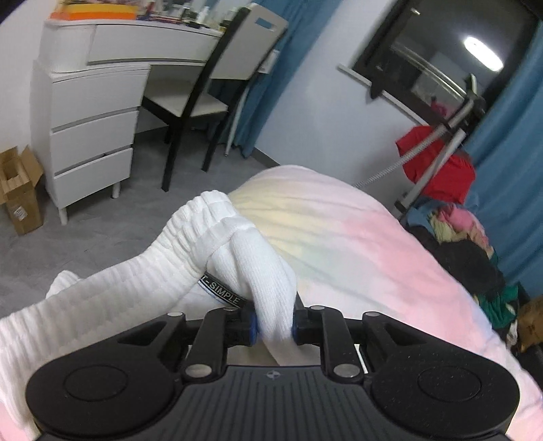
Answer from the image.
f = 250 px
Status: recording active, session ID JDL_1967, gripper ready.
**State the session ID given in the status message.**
JDL_1967

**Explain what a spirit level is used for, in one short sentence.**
A spirit level is used to check whether a surface is perfectly horizontal or vertical.

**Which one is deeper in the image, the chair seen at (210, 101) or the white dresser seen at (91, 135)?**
the chair

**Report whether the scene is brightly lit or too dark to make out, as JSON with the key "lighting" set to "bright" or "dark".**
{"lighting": "bright"}

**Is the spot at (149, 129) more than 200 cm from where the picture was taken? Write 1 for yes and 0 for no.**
0

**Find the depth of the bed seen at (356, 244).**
about 40.7 cm

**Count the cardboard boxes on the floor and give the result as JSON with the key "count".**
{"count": 1}

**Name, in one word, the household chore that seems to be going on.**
Laundry

